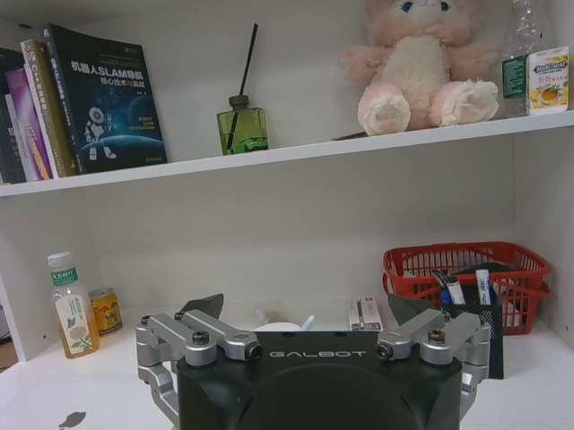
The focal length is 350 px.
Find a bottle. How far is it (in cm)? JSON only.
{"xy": [68, 305], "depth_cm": 65.9}
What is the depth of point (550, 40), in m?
0.48
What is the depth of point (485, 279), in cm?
48.2
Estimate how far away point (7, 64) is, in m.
0.67
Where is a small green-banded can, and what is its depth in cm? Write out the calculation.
Location: (106, 310)
Endpoints: (101, 289), (112, 331)
Span in pixels = √((112 - 101)² + (331 - 289)²) = 43 px
Physical span ≈ 9.5 cm
Distance from the camera = focal length · physical span / span in pixels = 350 · 9.5 / 43 = 77.3 cm
